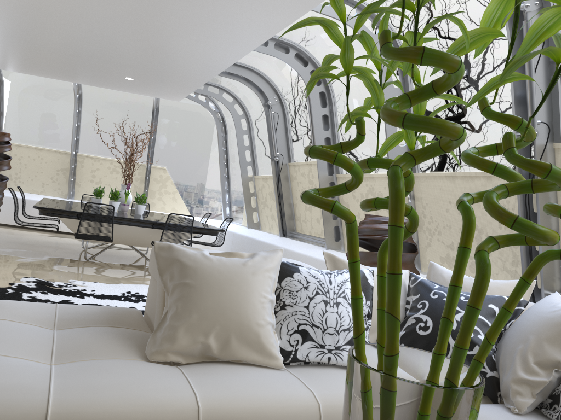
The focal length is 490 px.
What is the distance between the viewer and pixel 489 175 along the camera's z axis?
4.10 metres

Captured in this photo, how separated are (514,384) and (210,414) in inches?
48.2

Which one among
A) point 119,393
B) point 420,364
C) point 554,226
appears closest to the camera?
point 420,364

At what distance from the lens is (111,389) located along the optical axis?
1590 mm

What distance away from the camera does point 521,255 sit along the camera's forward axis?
3634 millimetres

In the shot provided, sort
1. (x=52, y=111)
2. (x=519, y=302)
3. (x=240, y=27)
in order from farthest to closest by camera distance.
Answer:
1. (x=52, y=111)
2. (x=240, y=27)
3. (x=519, y=302)

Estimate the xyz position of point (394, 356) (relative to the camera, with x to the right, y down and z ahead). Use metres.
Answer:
(0.16, 0.20, 0.67)

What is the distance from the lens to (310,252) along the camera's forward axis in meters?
6.47

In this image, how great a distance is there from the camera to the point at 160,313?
2323 millimetres

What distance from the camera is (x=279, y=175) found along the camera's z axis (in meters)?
7.72

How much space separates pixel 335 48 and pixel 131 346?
15.1ft

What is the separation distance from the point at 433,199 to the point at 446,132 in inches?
172

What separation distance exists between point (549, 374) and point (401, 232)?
1.66 meters

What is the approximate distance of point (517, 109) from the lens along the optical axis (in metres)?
3.51

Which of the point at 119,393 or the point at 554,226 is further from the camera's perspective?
the point at 554,226

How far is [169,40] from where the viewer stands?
18.3ft

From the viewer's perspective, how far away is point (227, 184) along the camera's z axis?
10.9m

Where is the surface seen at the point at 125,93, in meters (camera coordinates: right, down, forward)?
(-3.18, -2.39, 9.97)

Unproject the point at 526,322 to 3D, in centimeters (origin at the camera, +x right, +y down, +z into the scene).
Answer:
(108, 49, 213)

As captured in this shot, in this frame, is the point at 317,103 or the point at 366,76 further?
the point at 317,103

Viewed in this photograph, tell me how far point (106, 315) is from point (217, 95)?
22.9 feet

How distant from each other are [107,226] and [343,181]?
325cm

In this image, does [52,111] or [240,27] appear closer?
[240,27]
